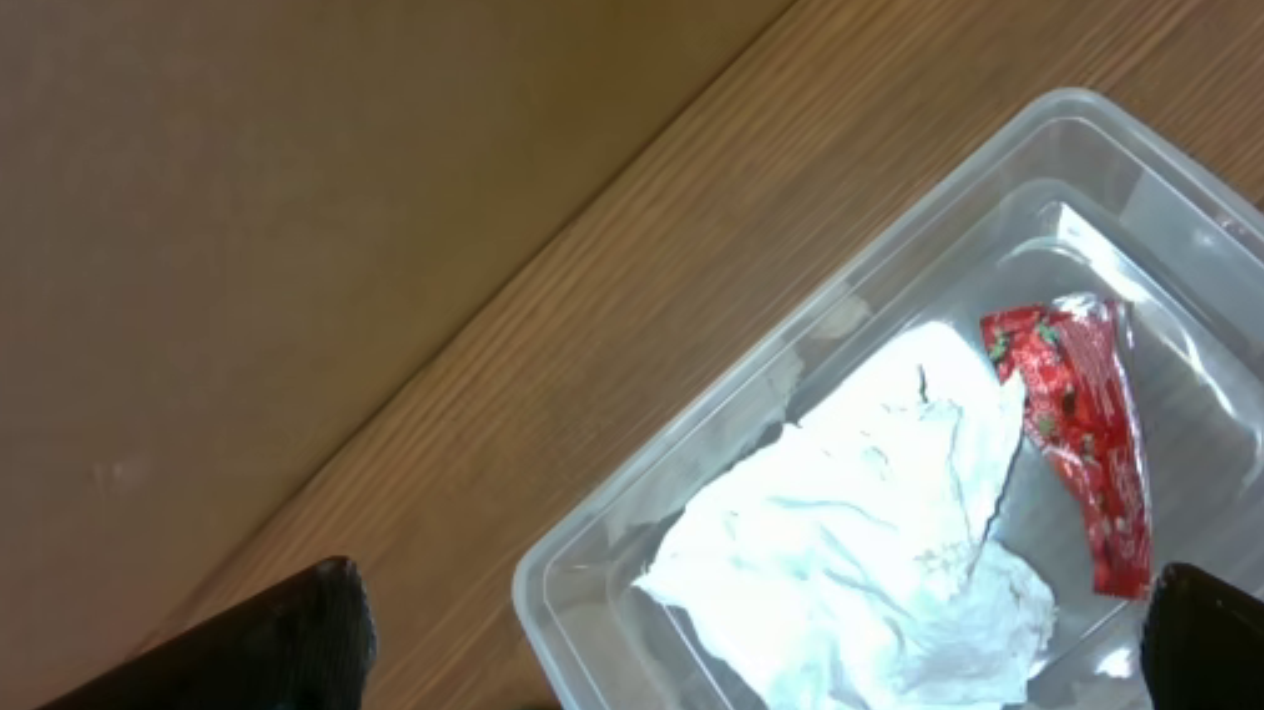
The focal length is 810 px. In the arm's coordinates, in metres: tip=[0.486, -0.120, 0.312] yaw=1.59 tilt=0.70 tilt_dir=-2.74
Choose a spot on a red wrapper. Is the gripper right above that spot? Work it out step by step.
Red wrapper: at (1063, 340)
Spot straight below the gripper: (946, 518)
Gap right in the picture ≈ 0.055 m
Gap up in the picture ≈ 0.080 m
Picture right, in the arm's axes = (cos(yaw), sin(yaw)) = (cos(1.59), sin(1.59)) = (-0.019, 1.000)
Picture up, in the arm's axes = (-sin(yaw), cos(yaw)) = (-1.000, -0.019)
Move = gap right × picture right + gap up × picture up = 0.055 × (-0.019, 1.000) + 0.080 × (-1.000, -0.019) = (-0.081, 0.053) m
Target = tip + move = (0.486, -0.120) + (-0.081, 0.053) = (0.405, -0.067) m
Distance to move = √((-0.081)² + 0.053²) = 0.097 m
Lined up (within 0.02 m)? 0.097 ≥ 0.02, so no
